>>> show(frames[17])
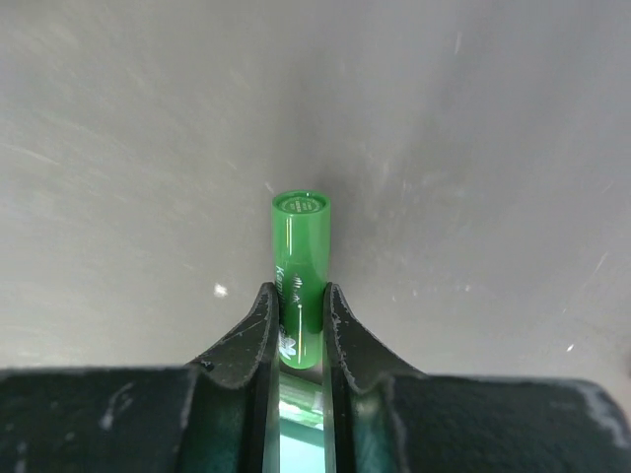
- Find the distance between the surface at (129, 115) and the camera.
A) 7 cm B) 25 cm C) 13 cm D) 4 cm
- C)
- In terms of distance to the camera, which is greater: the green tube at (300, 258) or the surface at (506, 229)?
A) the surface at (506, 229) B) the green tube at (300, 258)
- A)
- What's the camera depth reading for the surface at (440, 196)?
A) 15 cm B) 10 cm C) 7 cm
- A)
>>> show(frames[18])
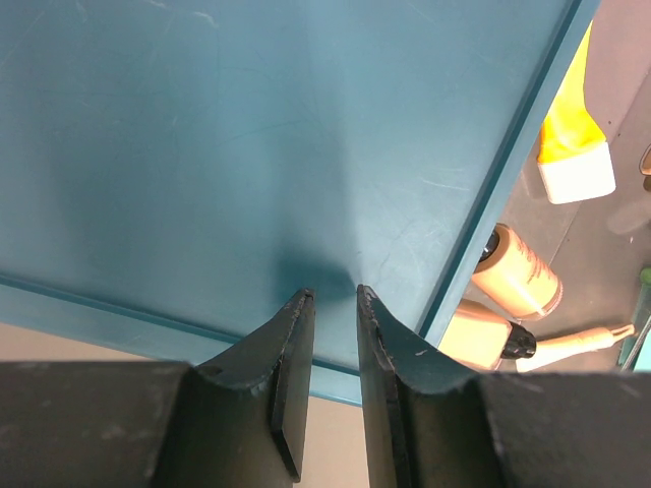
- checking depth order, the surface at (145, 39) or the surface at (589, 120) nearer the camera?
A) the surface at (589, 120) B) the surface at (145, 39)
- B)
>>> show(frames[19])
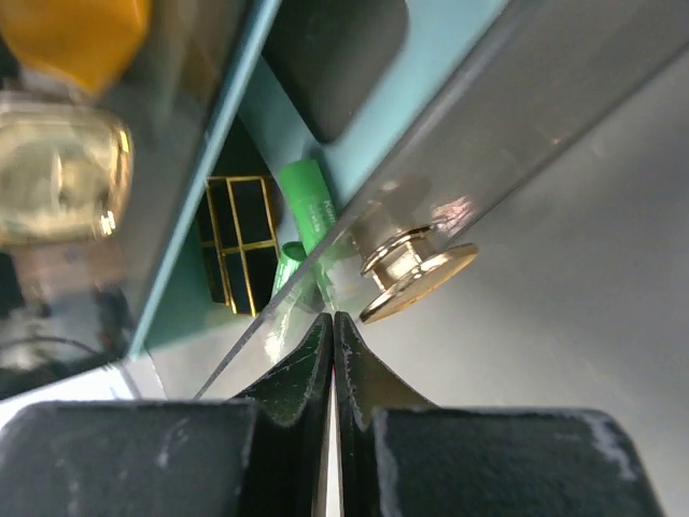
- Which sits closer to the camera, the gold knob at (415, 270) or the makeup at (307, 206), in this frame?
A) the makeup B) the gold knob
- B)
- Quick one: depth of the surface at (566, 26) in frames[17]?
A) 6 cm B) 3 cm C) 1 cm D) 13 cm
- D)
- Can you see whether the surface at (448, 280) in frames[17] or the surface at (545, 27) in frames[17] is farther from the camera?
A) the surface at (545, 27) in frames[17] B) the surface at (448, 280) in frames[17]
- B)
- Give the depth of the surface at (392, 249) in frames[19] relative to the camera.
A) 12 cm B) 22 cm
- A)
